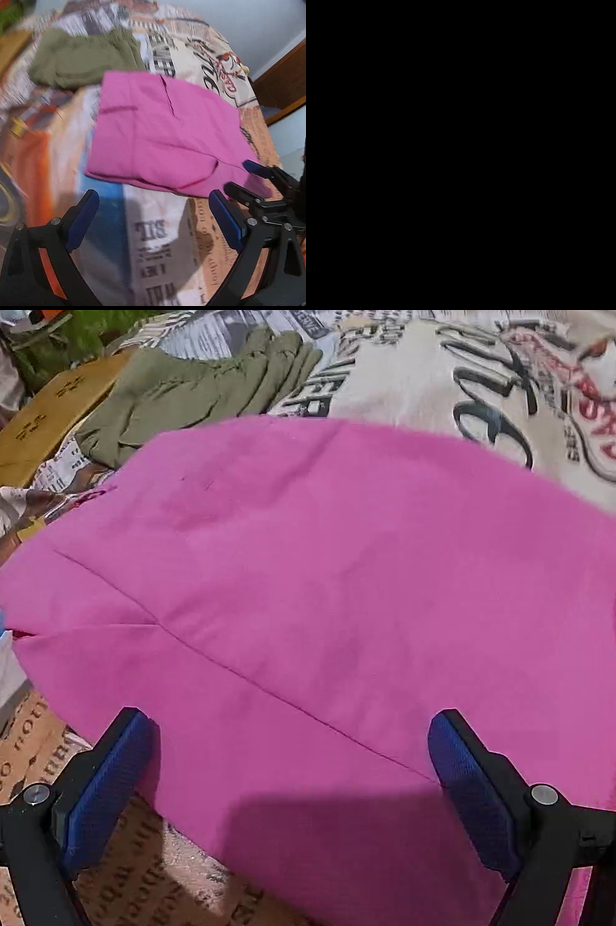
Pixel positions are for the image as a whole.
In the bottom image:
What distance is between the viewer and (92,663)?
11.8cm

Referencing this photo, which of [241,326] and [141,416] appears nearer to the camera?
[141,416]

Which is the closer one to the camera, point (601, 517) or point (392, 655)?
point (392, 655)

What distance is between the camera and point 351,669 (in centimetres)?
12.5

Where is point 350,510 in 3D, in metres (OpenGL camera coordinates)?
(0.020, 0.048, -0.170)

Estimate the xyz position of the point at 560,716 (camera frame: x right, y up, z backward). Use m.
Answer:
(0.095, -0.037, -0.118)

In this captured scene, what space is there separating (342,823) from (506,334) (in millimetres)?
502

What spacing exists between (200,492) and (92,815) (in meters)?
0.153

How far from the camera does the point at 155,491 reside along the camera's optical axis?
0.179m

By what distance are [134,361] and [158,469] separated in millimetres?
357

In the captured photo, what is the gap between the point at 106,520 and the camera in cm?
16.6

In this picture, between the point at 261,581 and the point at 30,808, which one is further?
the point at 261,581

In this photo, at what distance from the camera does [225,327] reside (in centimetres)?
45.0

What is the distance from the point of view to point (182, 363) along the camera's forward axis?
38.9 centimetres

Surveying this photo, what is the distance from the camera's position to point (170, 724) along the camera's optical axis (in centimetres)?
11.0

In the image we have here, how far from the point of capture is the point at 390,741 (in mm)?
111

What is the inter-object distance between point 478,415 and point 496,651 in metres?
0.175
